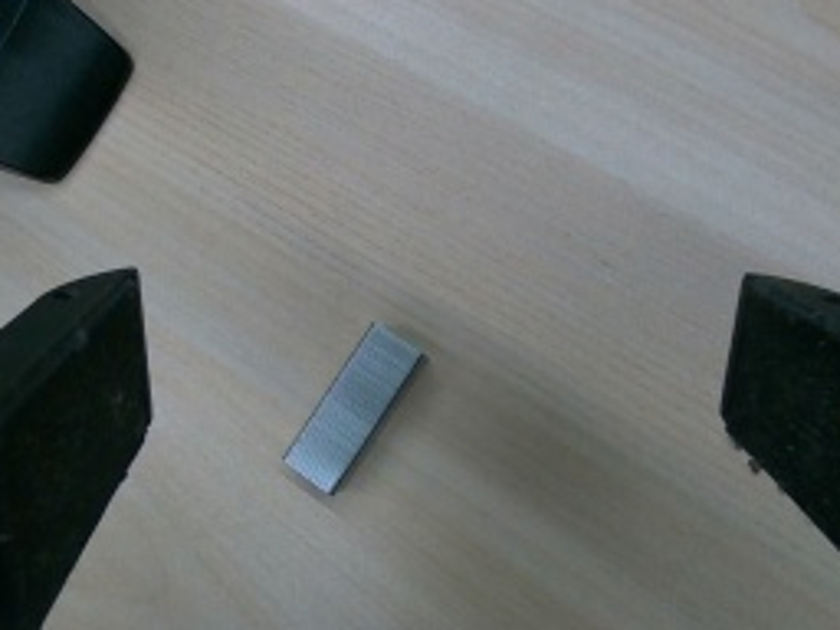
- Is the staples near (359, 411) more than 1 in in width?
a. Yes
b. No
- b
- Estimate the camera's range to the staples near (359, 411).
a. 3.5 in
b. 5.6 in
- b
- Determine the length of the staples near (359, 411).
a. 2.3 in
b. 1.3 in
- b
